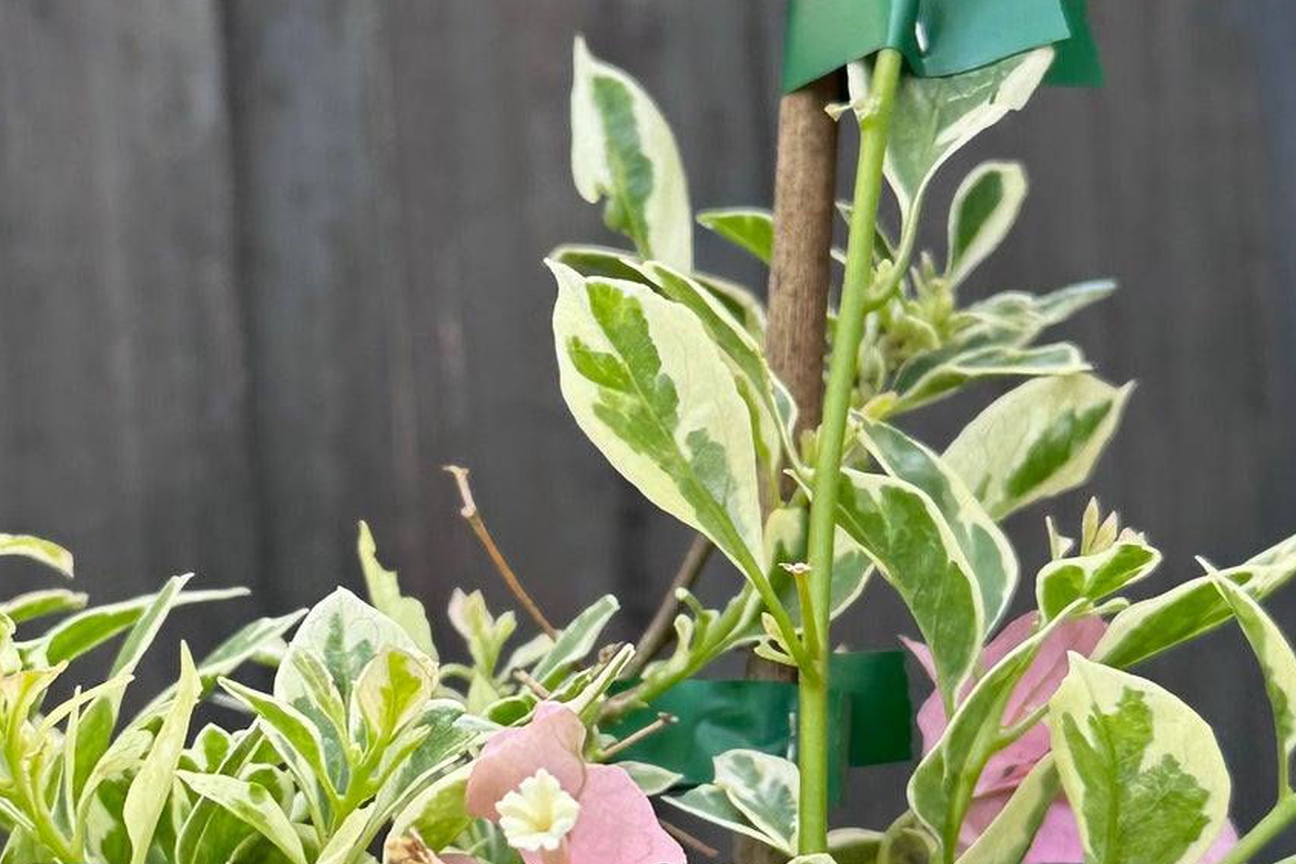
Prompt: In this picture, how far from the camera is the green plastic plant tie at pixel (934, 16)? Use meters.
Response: 0.487 meters

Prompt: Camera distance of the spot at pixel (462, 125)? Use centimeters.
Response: 72.2 centimeters

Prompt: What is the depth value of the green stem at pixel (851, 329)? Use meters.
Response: 0.476 meters

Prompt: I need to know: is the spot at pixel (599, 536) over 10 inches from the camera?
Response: yes

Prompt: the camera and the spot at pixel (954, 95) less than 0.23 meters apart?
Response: no

